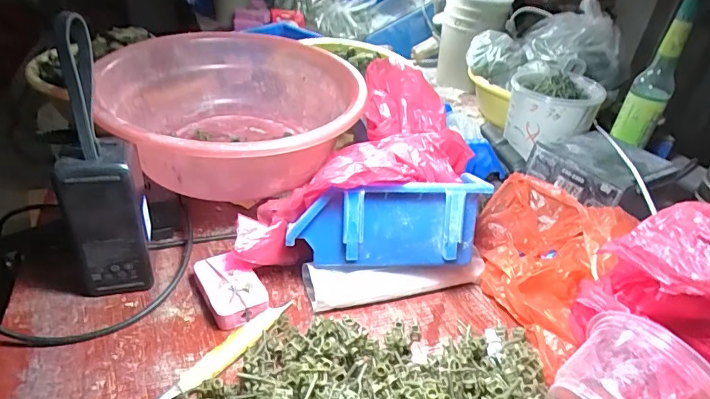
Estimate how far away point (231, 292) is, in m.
0.393
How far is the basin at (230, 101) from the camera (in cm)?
46.9
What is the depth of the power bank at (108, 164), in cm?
35.0
